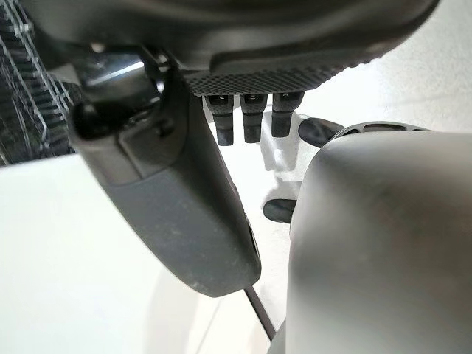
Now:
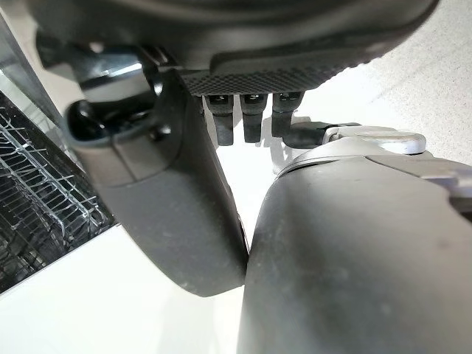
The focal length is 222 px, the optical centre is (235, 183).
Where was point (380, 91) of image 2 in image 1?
[414, 118]
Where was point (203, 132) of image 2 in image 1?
on the gripper
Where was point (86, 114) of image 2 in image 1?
on the gripper
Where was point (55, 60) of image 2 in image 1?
on the gripper
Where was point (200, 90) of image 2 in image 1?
on the gripper
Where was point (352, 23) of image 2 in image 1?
on the gripper
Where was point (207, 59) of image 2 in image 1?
on the gripper
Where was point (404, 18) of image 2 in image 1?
on the gripper
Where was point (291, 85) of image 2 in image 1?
on the gripper
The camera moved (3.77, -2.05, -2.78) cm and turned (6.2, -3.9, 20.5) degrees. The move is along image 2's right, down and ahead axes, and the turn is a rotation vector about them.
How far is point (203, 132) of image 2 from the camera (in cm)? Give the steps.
In image 1: it moves with the camera, so can't triangulate
Estimated depth ≈ 5.4 cm
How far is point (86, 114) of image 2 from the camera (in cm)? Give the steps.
In image 1: it moves with the camera, so can't triangulate
Estimated depth ≈ 4.7 cm
